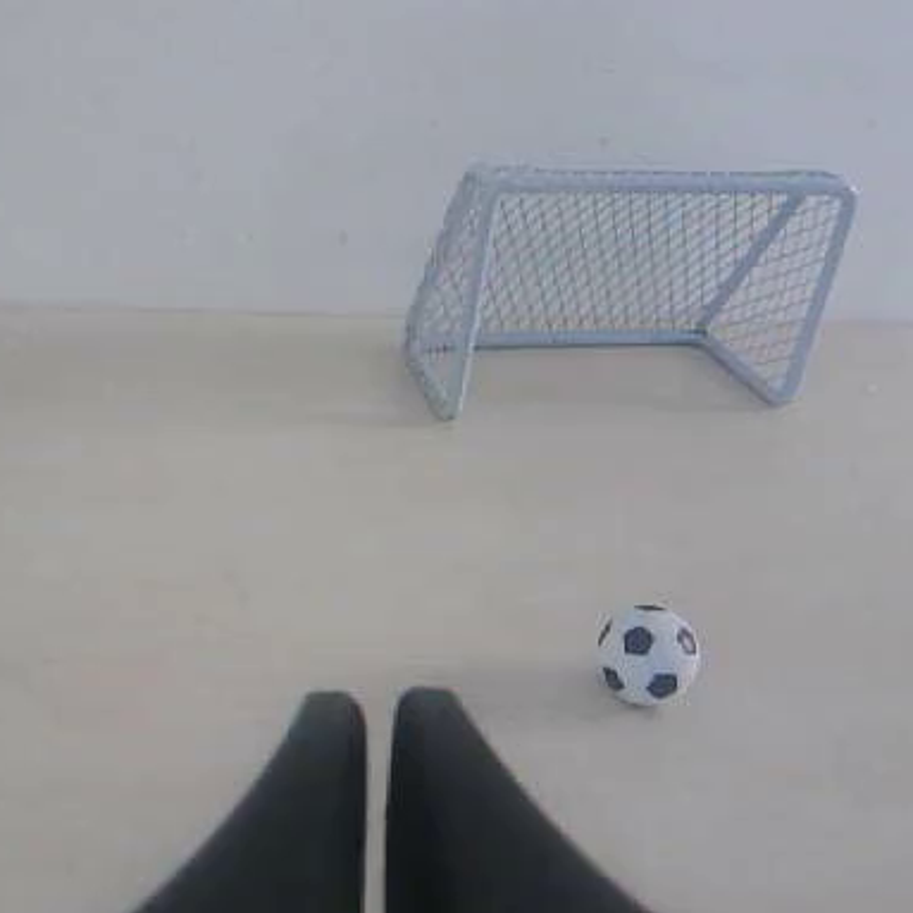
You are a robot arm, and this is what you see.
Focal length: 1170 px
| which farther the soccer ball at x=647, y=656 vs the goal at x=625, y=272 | The goal. |
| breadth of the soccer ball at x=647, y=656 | 36 millimeters. |
